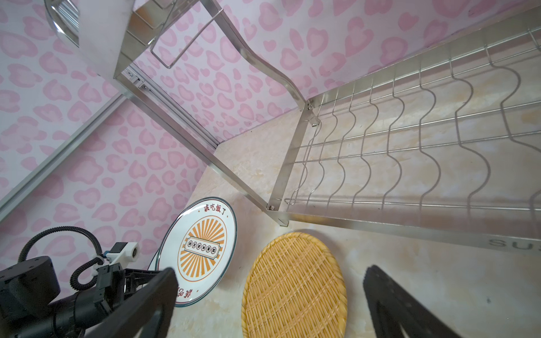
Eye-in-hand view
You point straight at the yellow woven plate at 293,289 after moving 4 cm to the right and 20 cm down.
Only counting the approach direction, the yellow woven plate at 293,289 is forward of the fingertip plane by 12 cm.
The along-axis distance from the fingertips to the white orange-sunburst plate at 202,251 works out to 22 cm.
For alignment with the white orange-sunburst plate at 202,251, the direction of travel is left.
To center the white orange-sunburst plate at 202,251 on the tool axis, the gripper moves 14 cm to the left and 24 cm down.
